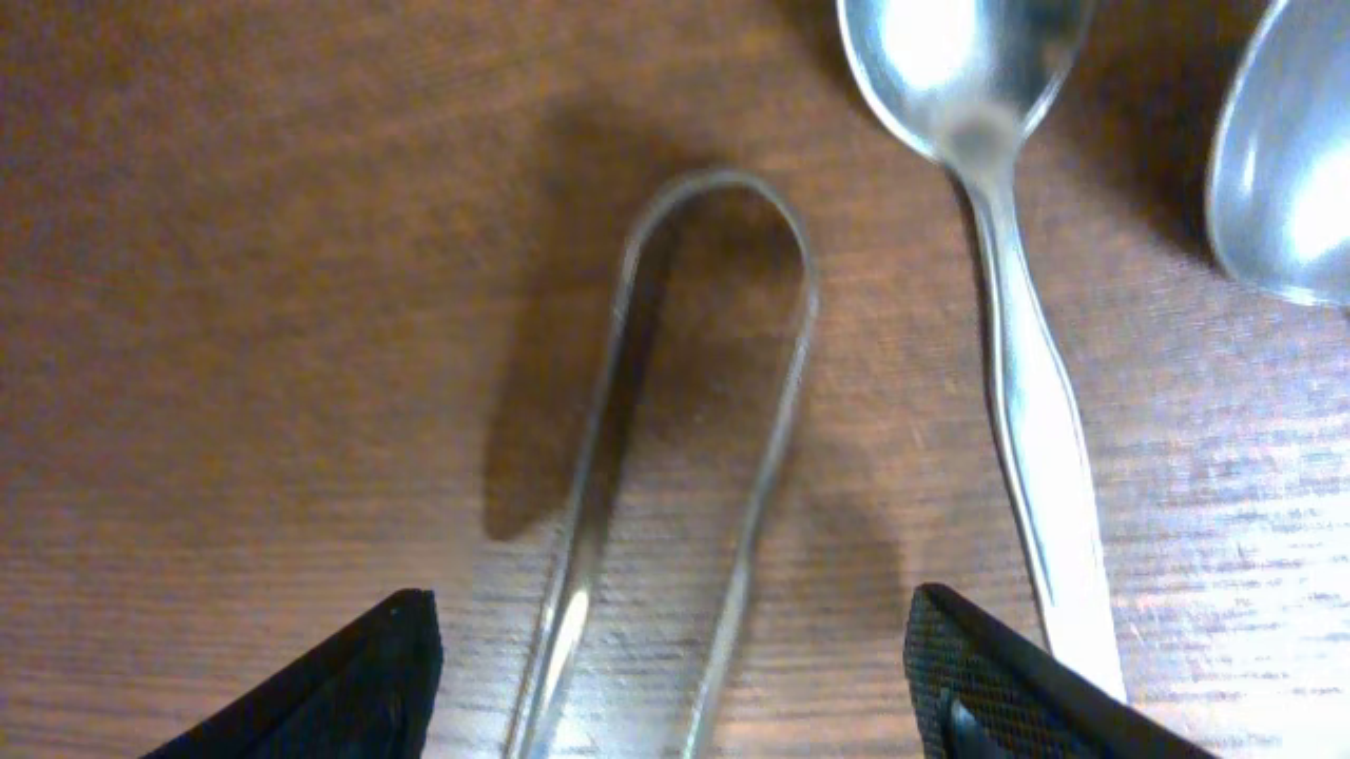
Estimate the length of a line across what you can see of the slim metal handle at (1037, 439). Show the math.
True size ≈ 1.1 cm
Edge pixels: (998, 447), (1081, 431)
Size in pixels = √((1081 − 998)² + (447 − 431)²) = 85 px
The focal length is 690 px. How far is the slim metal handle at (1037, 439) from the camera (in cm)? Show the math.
Distance = focal length × true size / size in pixels = 690 × 1.1 / 85 = 8.9 cm
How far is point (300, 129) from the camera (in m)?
0.104
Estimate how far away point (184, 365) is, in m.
0.118
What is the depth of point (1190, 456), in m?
0.093
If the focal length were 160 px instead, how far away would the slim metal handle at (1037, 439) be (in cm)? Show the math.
Distance = focal length × true size / size in pixels = 160 × 1.1 / 85 = 2.1 cm
